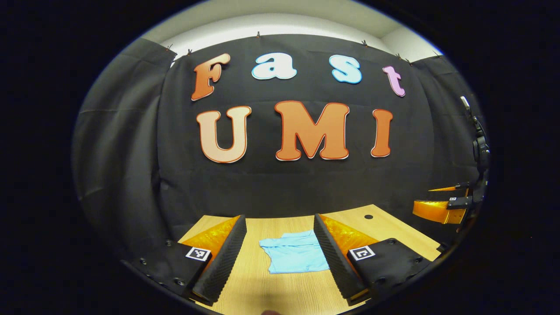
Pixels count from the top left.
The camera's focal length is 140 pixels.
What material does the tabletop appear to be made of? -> The tabletop appears to be made of light-coloured wood.
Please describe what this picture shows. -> A fisheye view shows an open gripper with black and orange jaws over a table on which a light blue cloth item lies, with colourful letters reading "Fast UMI" on a black curtain behind it.
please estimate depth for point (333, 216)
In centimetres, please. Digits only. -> 68.9
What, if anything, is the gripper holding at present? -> The gripper does not appear to be holding anything, as its jaws are open.
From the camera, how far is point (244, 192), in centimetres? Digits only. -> 69.2
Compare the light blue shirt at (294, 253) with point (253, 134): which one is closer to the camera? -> light blue shirt at (294, 253)
